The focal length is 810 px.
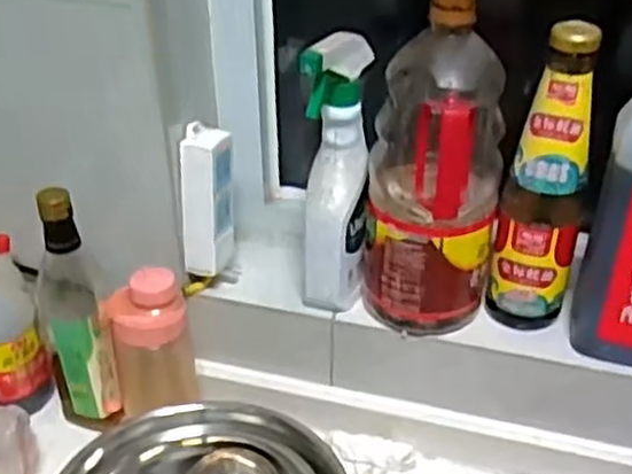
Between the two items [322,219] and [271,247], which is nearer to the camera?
[322,219]

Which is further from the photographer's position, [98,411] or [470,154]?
[98,411]

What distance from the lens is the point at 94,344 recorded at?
76.4cm

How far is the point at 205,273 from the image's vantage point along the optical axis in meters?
0.77

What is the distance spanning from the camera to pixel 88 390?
0.78 metres

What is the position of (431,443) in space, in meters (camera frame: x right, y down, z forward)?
(0.114, 0.203, 0.784)

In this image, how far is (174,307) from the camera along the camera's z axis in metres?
0.72

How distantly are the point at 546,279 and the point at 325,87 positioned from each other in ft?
0.82

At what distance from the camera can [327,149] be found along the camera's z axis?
2.354ft

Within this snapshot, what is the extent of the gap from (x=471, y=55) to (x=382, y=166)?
0.11 meters

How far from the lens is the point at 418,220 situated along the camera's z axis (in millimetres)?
675

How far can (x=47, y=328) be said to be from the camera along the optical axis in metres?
0.77

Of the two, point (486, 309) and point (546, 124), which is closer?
point (546, 124)

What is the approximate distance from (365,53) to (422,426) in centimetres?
35.6

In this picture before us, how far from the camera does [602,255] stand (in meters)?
0.66

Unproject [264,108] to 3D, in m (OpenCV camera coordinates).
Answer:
(-0.049, -0.122, 0.802)

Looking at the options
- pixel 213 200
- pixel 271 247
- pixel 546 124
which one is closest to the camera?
pixel 546 124

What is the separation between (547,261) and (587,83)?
149 mm

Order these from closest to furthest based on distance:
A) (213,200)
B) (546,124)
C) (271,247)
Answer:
(546,124) → (213,200) → (271,247)

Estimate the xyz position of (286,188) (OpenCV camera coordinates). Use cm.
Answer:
(-3.1, -4.9, 85.7)

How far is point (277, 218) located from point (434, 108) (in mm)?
272

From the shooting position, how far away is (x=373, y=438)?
762 millimetres

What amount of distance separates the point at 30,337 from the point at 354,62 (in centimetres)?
40.4
